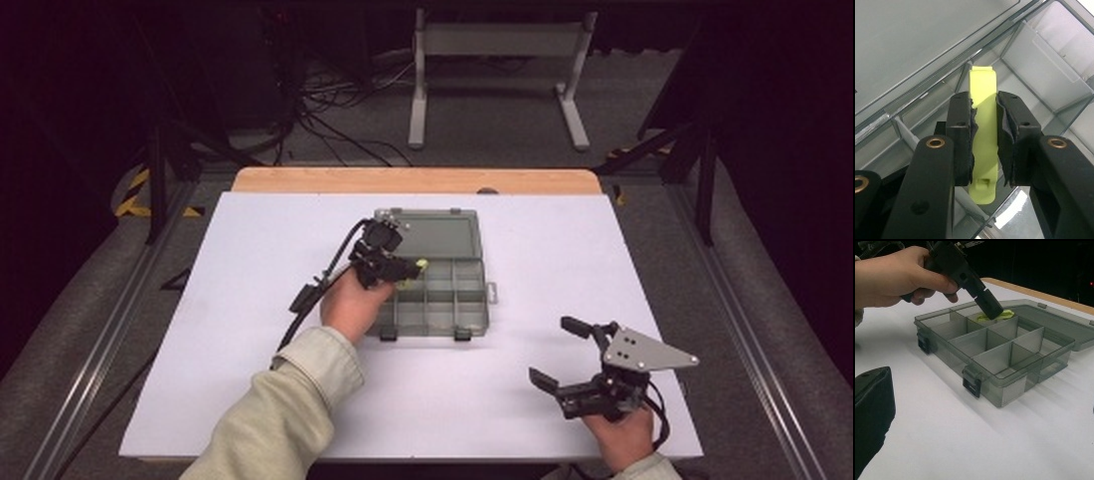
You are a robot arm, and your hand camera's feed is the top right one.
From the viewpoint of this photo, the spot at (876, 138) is 5.2 in away.
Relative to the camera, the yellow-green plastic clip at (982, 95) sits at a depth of 3.8 in.
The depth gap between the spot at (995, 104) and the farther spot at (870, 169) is 1.2 in.
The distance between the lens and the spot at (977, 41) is 5.0 in.
